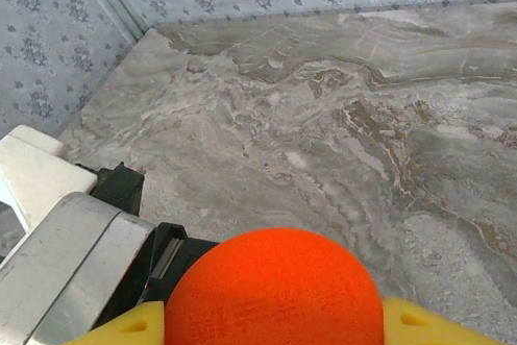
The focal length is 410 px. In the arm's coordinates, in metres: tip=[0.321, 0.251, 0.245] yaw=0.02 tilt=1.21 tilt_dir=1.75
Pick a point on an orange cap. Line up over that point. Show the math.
Orange cap: pixel (273, 319)
Where the gripper would land: (271, 327)
Error right in the image ≈ 0.007 m
Error up in the image ≈ -0.005 m
Image right, in the arm's axes = (cos(yaw), sin(yaw)) = (cos(0.02), sin(0.02)) = (1.000, 0.020)
Image up, in the arm's axes = (-sin(yaw), cos(yaw)) = (-0.020, 1.000)
Move = error right · image right + error up · image up = 0.007 · (1.000, 0.020) + (-0.005) · (-0.020, 1.000) = (0.007, -0.005) m
Target = tip + move = (0.321, 0.251) + (0.007, -0.005) = (0.328, 0.246) m
Length of the move = √(0.007² + (-0.005)²) = 0.009 m
Lined up already (within 0.02 m)? 0.009 < 0.02, so yes
